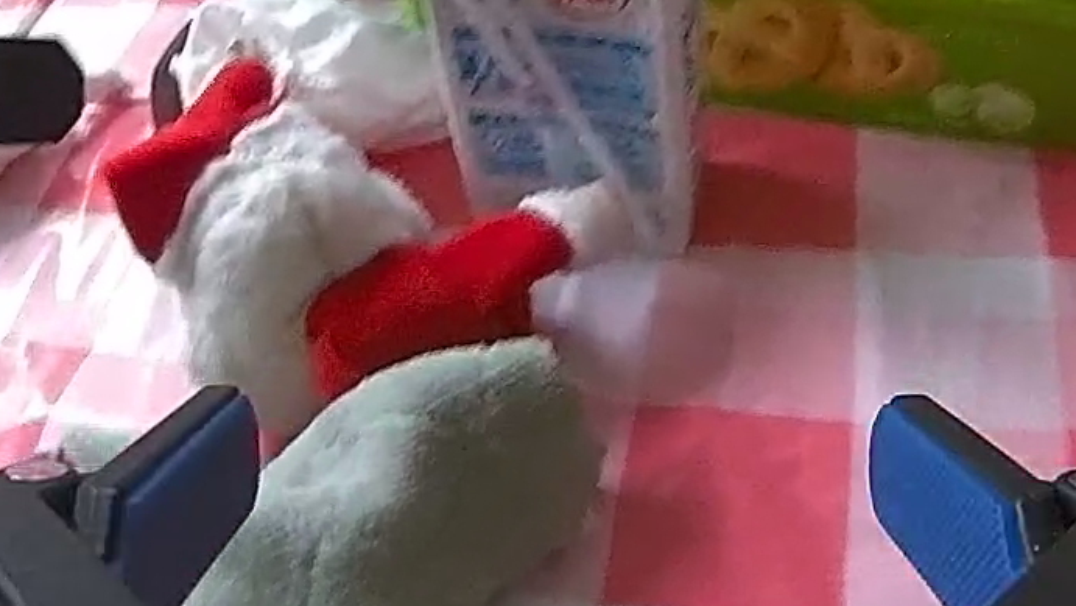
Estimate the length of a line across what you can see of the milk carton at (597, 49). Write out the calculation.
Actual size ≈ 6.7 cm
Endpoints: (436, 45), (699, 53)
Size in pixels = √((699 - 436)² + (53 - 45)²) = 263 px
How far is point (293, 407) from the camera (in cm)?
27.2
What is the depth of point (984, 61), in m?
0.322
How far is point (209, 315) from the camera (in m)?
0.270
